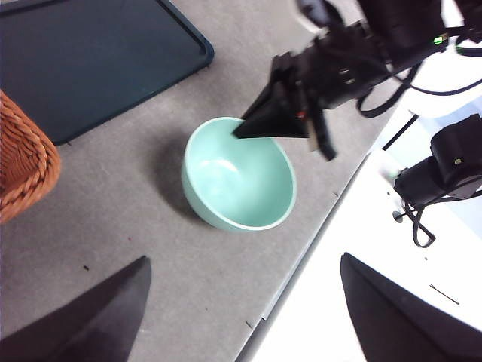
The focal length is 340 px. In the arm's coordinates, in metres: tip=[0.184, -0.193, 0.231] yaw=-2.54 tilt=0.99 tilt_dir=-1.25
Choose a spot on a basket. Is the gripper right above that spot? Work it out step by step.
Basket: at (22, 173)
Where the gripper would land: (149, 344)
Error right in the image ~ -0.120 m
Error up in the image ~ 0.106 m
Image right, in the arm's axes = (cos(yaw), sin(yaw)) = (cos(-2.54), sin(-2.54)) = (-0.824, -0.566)
Image up, in the arm's axes = (-sin(yaw), cos(yaw)) = (0.566, -0.824)
Move = error right * image right + error up * image up = -0.120 * (-0.824, -0.566) + 0.106 * (0.566, -0.824) = (0.159, -0.019) m
New position = tip + move = (0.184, -0.193) + (0.159, -0.019) = (0.343, -0.212) m
Length of the move = sqrt(0.159**2 + (-0.019)**2) = 0.160 m
Lined up (within 0.02 m)? 0.160 >= 0.02, so no
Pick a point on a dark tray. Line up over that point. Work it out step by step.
Dark tray: at (91, 61)
Where the gripper would land: (149, 344)
Error right in the image ~ -0.109 m
Error up in the image ~ 0.277 m
Image right, in the arm's axes = (cos(yaw), sin(yaw)) = (cos(-2.54), sin(-2.54)) = (-0.824, -0.566)
Image up, in the arm's axes = (-sin(yaw), cos(yaw)) = (0.566, -0.824)
Move = error right * image right + error up * image up = -0.109 * (-0.824, -0.566) + 0.277 * (0.566, -0.824) = (0.247, -0.167) m
New position = tip + move = (0.184, -0.193) + (0.247, -0.167) = (0.431, -0.360) m
Length of the move = sqrt(0.247**2 + (-0.167)**2) = 0.298 m
Lined up before moving (within 0.02 m)? 0.298 >= 0.02, so no
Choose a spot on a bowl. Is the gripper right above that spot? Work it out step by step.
Bowl: at (237, 185)
Where the gripper would land: (149, 344)
Error right in the image ~ 0.073 m
Error up in the image ~ 0.168 m
Image right, in the arm's axes = (cos(yaw), sin(yaw)) = (cos(-2.54), sin(-2.54)) = (-0.824, -0.566)
Image up, in the arm's axes = (-sin(yaw), cos(yaw)) = (0.566, -0.824)
Move = error right * image right + error up * image up = 0.073 * (-0.824, -0.566) + 0.168 * (0.566, -0.824) = (0.035, -0.180) m
New position = tip + move = (0.184, -0.193) + (0.035, -0.180) = (0.219, -0.373) m
Length of the move = sqrt(0.035**2 + (-0.180)**2) = 0.183 m
Lined up (within 0.02 m)? 0.183 >= 0.02, so no
